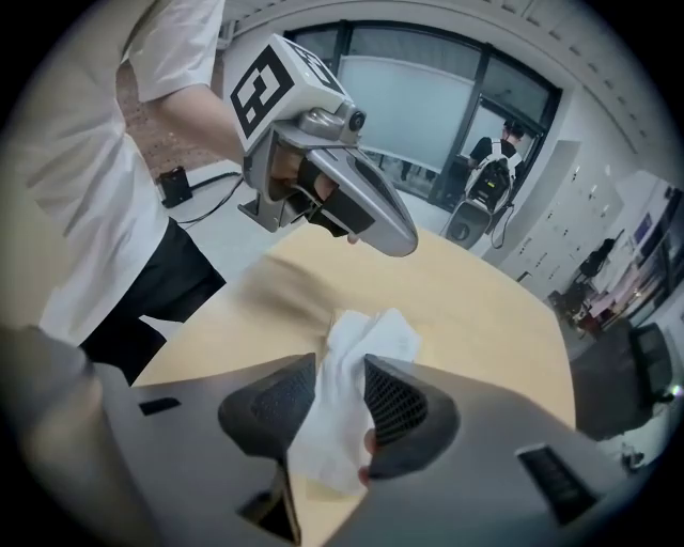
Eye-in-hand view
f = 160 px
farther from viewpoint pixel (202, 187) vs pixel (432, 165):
pixel (202, 187)
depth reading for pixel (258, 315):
23 centimetres
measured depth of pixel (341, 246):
34 centimetres
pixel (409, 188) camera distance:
200 centimetres
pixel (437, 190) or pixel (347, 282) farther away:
pixel (437, 190)
